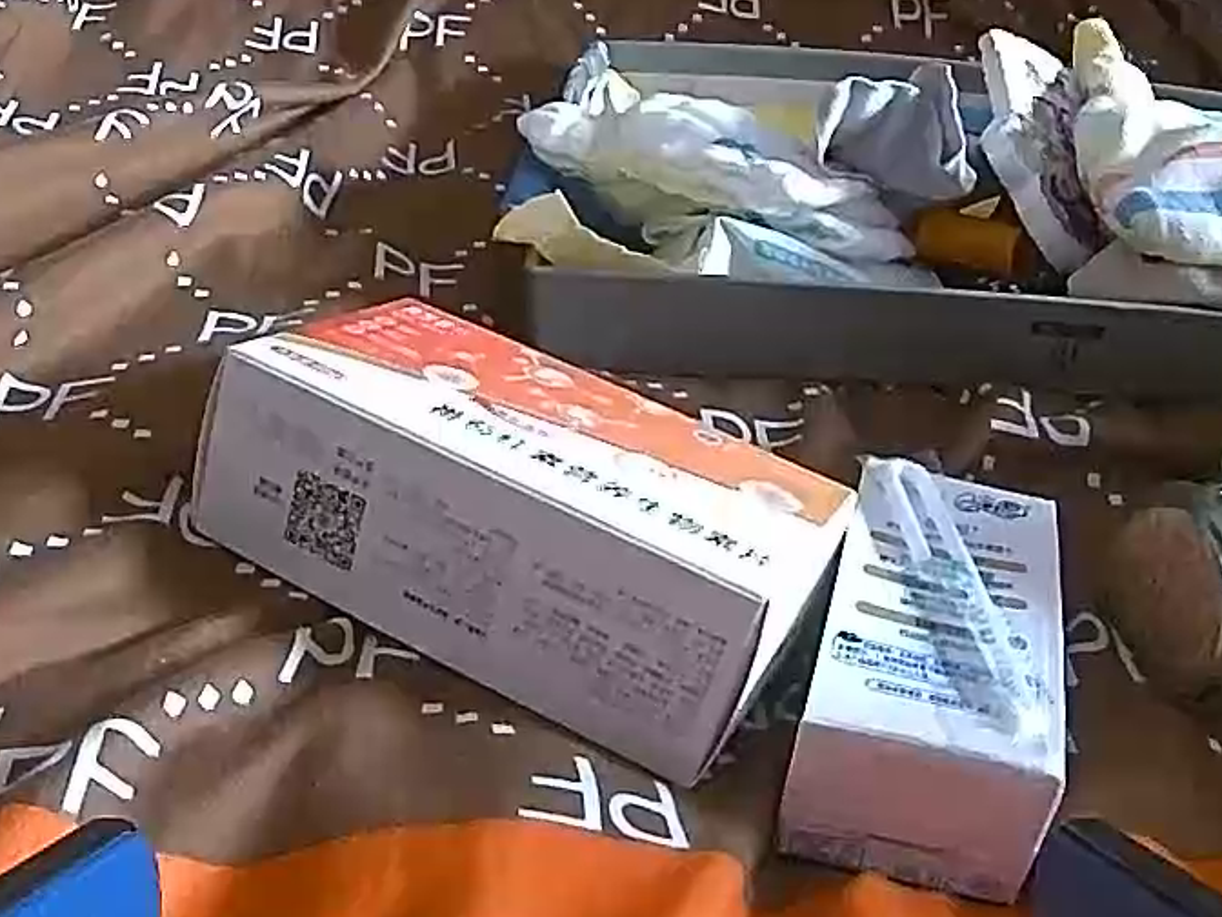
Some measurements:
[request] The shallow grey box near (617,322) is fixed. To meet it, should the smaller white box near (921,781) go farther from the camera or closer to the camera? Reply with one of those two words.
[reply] Farther.
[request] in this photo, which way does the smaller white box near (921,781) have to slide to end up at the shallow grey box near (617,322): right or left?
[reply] Left.
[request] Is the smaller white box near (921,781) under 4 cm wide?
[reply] No.
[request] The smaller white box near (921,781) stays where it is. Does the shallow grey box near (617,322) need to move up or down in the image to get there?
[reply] Down.
